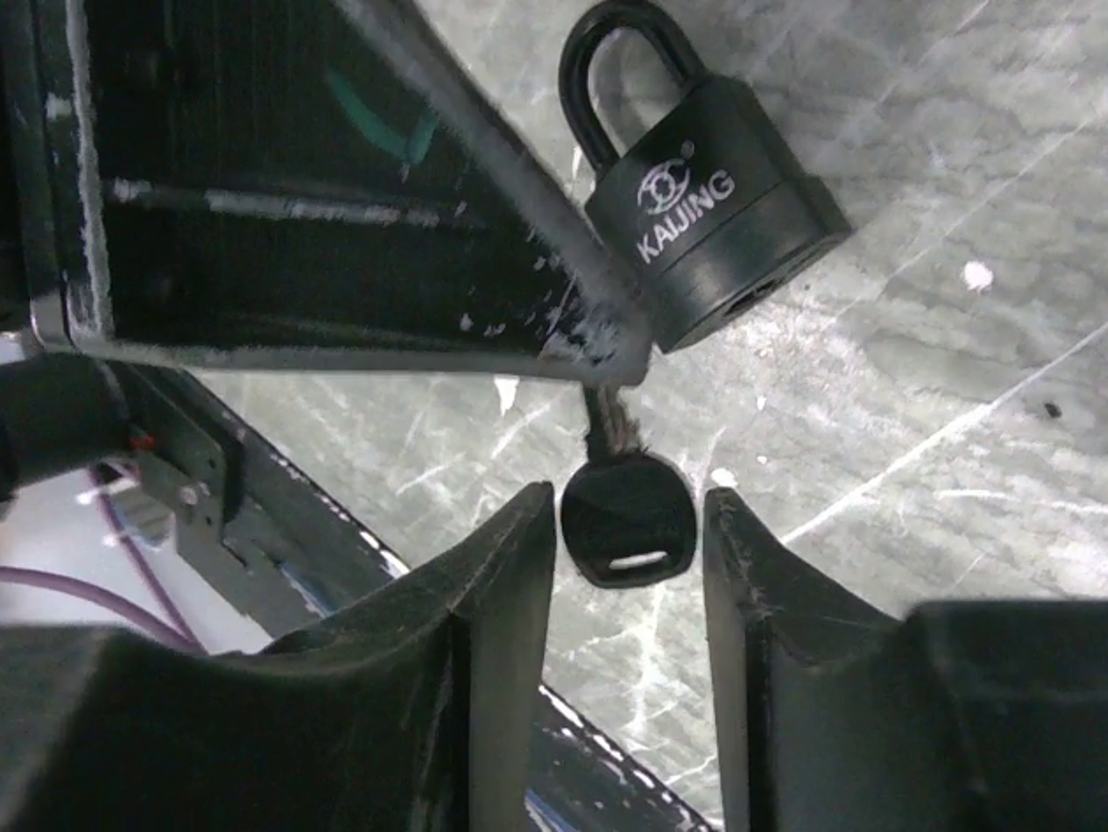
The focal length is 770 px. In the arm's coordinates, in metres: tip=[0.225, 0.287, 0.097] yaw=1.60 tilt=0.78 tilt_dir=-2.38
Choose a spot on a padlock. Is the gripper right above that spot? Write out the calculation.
Padlock: at (707, 207)
Where the gripper would land: (632, 501)
Offset right in the picture ≈ -0.017 m, after correcting for the viewing angle (in raw pixels, the point is right of the landing spot)
Offset up in the picture ≈ 0.052 m
Picture right, in the arm's axes = (cos(yaw), sin(yaw)) = (cos(1.60), sin(1.60)) = (-0.029, 1.000)
Picture up, in the arm's axes = (-sin(yaw), cos(yaw)) = (-1.000, -0.029)
Move = offset right × picture right + offset up × picture up = -0.017 × (-0.029, 1.000) + 0.052 × (-1.000, -0.029) = (-0.052, -0.019) m
Target = tip + move = (0.225, 0.287) + (-0.052, -0.019) = (0.173, 0.268) m
Distance to move = √((-0.052)² + (-0.019)²) = 0.055 m
Lined up (within 0.02 m)? 0.055 ≥ 0.02, so no
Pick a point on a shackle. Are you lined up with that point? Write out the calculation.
Shackle: at (645, 20)
Where the gripper would land: (632, 501)
Offset right in the picture ≈ -0.042 m
Offset up in the picture ≈ 0.096 m
Picture right, in the arm's axes = (cos(yaw), sin(yaw)) = (cos(1.60), sin(1.60)) = (-0.029, 1.000)
Picture up, in the arm's axes = (-sin(yaw), cos(yaw)) = (-1.000, -0.029)
Move = offset right × picture right + offset up × picture up = -0.042 × (-0.029, 1.000) + 0.096 × (-1.000, -0.029) = (-0.095, -0.045) m
Target = tip + move = (0.225, 0.287) + (-0.095, -0.045) = (0.130, 0.242) m
Distance to move = √((-0.095)² + (-0.045)²) = 0.105 m
Lined up (within 0.02 m)? 0.105 ≥ 0.02, so no
